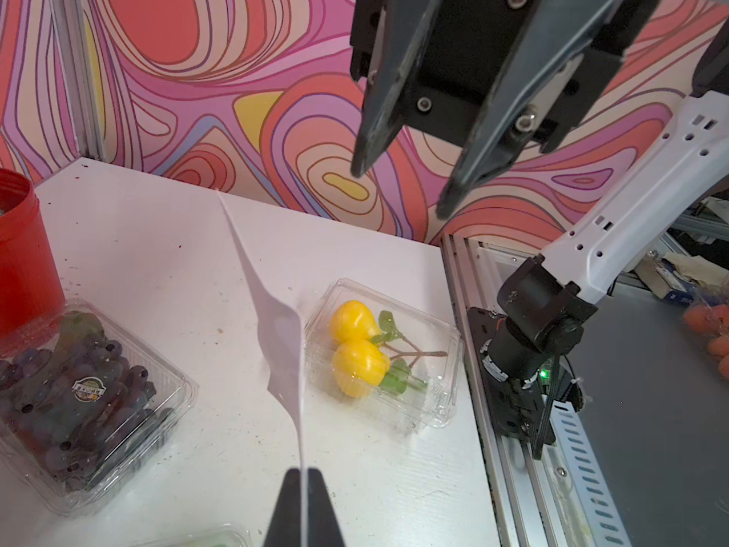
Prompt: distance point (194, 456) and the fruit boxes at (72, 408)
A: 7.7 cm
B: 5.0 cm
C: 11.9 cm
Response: C

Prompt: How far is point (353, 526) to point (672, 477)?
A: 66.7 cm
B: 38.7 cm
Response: B

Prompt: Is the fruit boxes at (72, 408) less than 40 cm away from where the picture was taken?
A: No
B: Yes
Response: B

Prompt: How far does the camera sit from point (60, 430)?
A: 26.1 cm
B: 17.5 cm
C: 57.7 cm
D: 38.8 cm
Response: A

